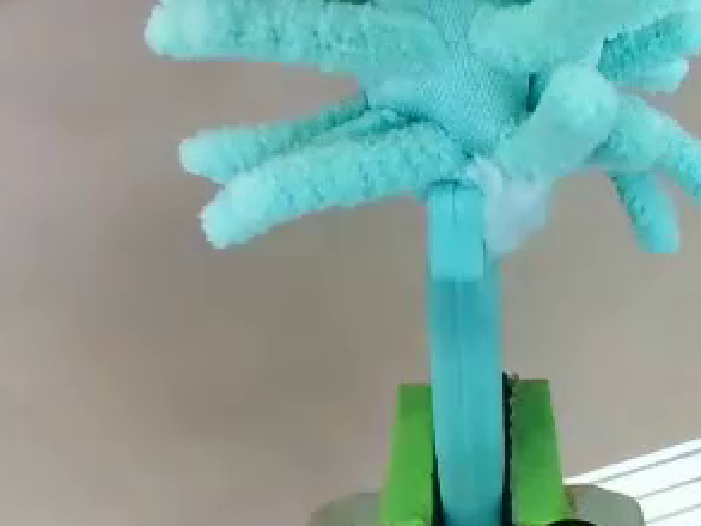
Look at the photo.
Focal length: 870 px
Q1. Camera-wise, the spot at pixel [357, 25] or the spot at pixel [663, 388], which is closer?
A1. the spot at pixel [357, 25]

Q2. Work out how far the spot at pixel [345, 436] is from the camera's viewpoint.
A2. 56.3 cm

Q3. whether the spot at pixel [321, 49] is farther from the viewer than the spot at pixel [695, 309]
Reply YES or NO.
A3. NO

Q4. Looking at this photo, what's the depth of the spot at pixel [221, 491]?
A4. 58.2 cm

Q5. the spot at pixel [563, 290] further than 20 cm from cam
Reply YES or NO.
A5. YES

